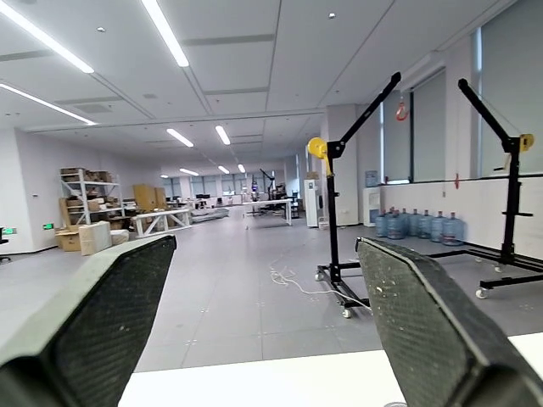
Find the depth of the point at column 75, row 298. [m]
0.055 meters from the camera.
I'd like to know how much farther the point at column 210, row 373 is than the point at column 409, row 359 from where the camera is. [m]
Roughly 0.339 meters.
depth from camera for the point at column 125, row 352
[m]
I'd estimate 0.068 meters.
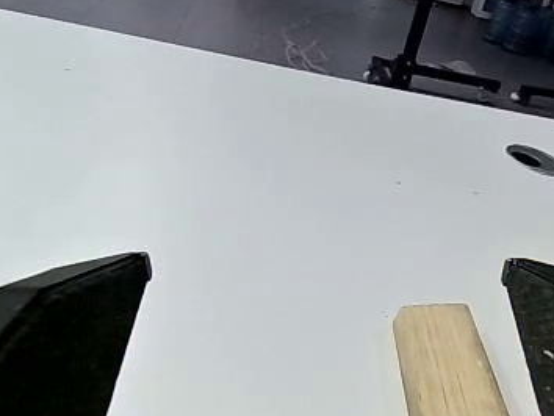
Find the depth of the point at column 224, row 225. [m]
0.285 meters from the camera.
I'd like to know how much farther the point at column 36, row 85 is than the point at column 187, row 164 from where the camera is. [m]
Roughly 0.055 meters.
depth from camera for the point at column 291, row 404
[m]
I'd estimate 0.195 meters.
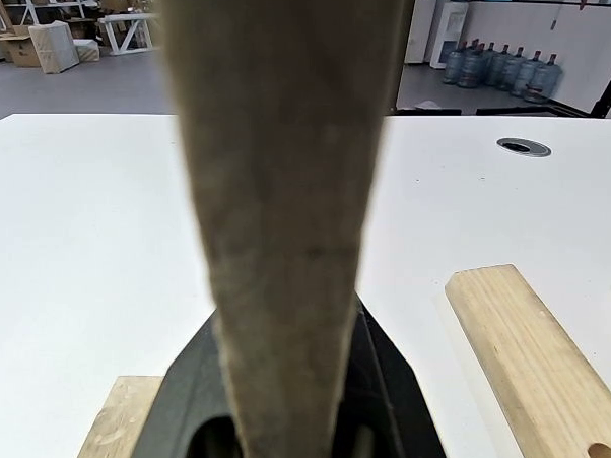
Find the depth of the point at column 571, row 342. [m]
0.140 meters from the camera.
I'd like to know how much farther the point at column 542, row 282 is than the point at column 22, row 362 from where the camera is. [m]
Roughly 0.059 meters.
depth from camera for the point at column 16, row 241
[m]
I'd estimate 0.225 meters.
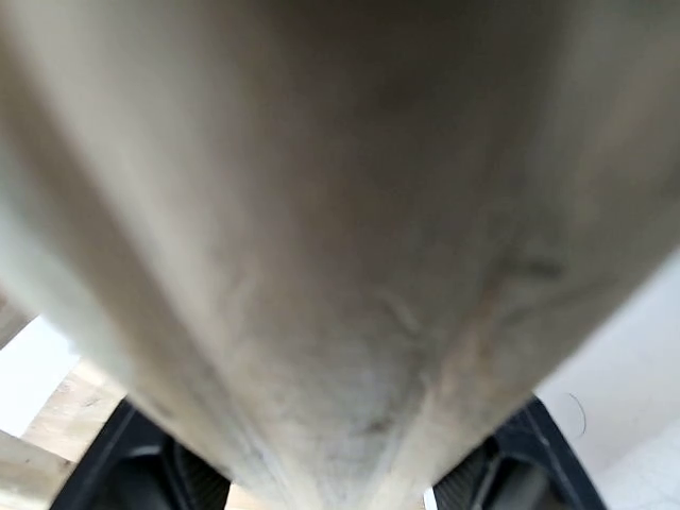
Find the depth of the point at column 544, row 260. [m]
0.071 meters from the camera.
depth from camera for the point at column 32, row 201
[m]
I'd estimate 0.080 meters.
